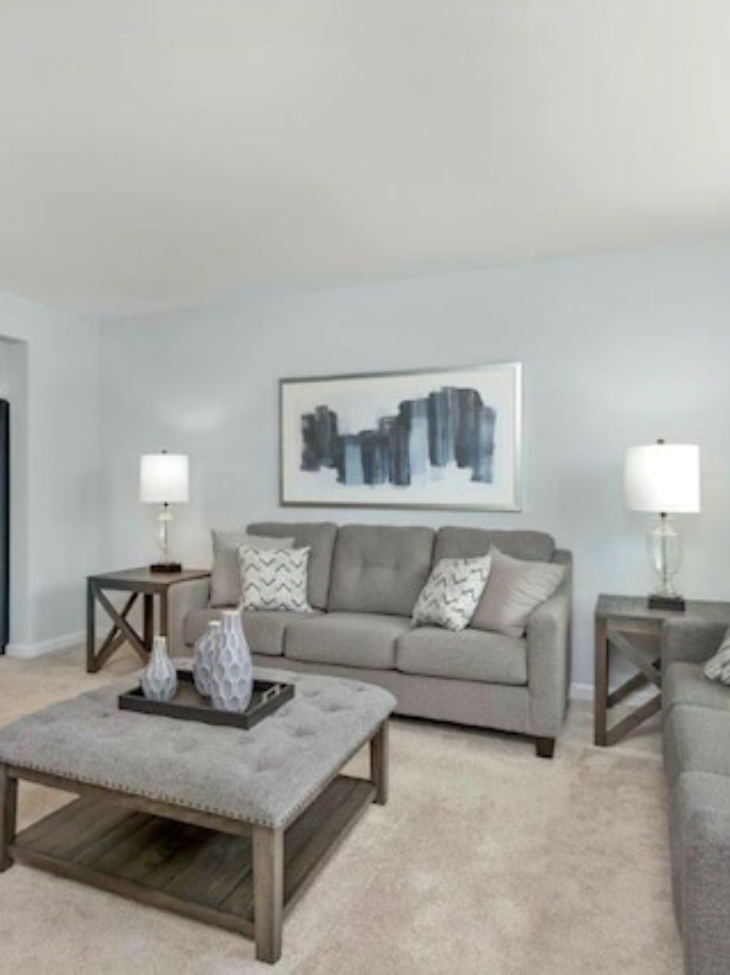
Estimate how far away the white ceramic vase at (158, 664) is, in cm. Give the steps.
Edge pixels: (165, 636), (149, 700)
Actual span ≈ 20.9 cm
Apparent span = √((165 - 149)² + (700 - 636)²) = 66 px
Focal length ≈ 700 px
Distance = focal length · actual span / apparent span = 700 · 20.9 / 66 = 221.7 cm
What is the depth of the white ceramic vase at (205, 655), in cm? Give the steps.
Edge pixels: (213, 619), (202, 698)
Actual span ≈ 24.4 cm
Apparent span = √((213 - 202)² + (698 - 619)²) = 80 px
Distance = focal length · actual span / apparent span = 700 · 24.4 / 80 = 213.5 cm
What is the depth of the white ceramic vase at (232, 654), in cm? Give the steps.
Edge pixels: (235, 609), (230, 711)
Actual span ≈ 31.0 cm
Apparent span = √((235 - 230)² + (711 - 609)²) = 102 px
Distance = focal length · actual span / apparent span = 700 · 31.0 / 102 = 212.7 cm
